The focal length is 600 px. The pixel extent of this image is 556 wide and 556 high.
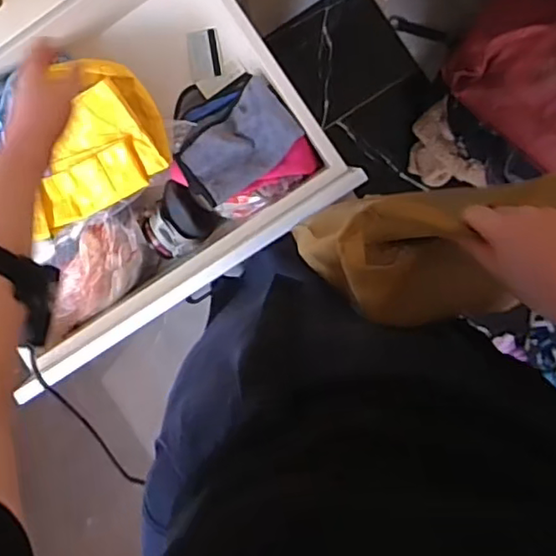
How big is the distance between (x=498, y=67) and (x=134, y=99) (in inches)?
28.24

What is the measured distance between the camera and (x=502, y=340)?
53.6cm

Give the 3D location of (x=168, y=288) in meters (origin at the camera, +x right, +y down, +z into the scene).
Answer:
(-0.167, 0.006, 0.893)

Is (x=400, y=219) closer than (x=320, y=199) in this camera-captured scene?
Yes

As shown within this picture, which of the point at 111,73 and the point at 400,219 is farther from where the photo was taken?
the point at 111,73

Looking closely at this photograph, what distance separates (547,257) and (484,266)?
48 millimetres

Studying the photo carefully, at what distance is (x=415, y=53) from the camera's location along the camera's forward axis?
1.411 metres

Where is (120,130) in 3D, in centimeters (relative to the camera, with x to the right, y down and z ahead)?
(-24.4, -23.1, 87.3)

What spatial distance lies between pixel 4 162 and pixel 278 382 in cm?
28.8

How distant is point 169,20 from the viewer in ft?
3.329

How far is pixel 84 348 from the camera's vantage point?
2.924 ft

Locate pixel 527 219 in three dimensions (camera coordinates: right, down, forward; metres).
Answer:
(0.199, -0.054, 0.506)

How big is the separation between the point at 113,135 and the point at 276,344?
1.604 feet

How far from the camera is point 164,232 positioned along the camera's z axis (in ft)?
3.289

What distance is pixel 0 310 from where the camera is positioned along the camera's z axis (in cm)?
42.5

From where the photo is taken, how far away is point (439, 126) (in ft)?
4.484

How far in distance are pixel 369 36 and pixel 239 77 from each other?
0.534 metres

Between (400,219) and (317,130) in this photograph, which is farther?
(317,130)

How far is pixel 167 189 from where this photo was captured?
1.025 m

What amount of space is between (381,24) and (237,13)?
2.265ft

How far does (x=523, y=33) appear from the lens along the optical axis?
1.110 m
